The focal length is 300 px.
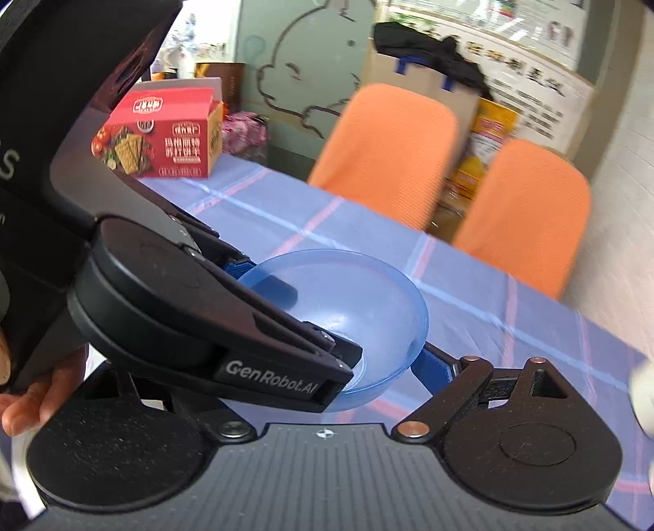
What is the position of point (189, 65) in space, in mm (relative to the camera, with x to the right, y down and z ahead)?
(-907, -1319, 1544)

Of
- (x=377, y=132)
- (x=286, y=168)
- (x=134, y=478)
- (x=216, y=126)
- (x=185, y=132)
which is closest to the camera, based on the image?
(x=134, y=478)

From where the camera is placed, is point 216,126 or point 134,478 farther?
point 216,126

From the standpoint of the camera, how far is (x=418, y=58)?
2.853 feet

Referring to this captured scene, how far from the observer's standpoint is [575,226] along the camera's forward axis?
67.7 centimetres

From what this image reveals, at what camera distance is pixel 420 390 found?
0.26 metres

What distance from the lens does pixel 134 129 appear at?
1.318 feet

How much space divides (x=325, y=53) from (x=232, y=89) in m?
0.56

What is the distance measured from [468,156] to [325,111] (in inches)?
29.83

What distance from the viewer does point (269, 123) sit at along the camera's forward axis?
1592 mm

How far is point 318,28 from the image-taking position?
1153 millimetres

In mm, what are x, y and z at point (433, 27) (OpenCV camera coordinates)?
(436, -976, 911)

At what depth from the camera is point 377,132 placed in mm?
828

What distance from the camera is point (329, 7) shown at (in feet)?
3.49

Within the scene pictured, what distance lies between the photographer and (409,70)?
91.5 cm

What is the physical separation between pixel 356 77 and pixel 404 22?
37.2 cm

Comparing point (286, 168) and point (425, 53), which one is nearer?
point (425, 53)

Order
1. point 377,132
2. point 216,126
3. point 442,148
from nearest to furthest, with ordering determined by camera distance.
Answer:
point 216,126, point 442,148, point 377,132

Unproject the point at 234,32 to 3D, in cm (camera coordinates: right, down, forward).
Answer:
(-53.5, -135.7, 132.9)

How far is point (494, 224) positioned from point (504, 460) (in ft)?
2.88

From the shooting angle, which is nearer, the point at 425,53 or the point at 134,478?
the point at 134,478

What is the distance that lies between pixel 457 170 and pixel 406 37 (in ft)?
1.83

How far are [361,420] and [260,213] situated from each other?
309mm
